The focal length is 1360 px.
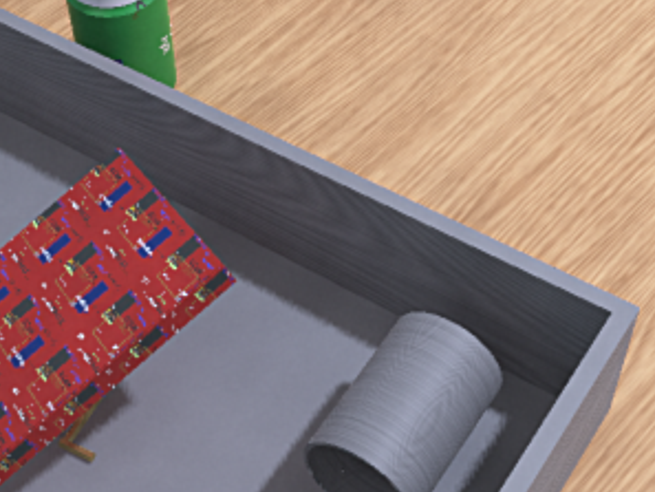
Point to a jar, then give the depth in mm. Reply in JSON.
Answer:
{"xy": [122, 5], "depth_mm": 1014}

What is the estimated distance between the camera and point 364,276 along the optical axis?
0.972 m

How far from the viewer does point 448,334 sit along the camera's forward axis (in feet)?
2.799

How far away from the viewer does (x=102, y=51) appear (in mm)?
1048

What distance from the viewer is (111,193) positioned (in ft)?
2.890

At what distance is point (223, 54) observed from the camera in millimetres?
1152

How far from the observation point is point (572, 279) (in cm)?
85.9

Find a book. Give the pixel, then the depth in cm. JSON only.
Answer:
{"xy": [60, 316], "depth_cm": 84.3}

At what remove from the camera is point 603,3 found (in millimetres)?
1183
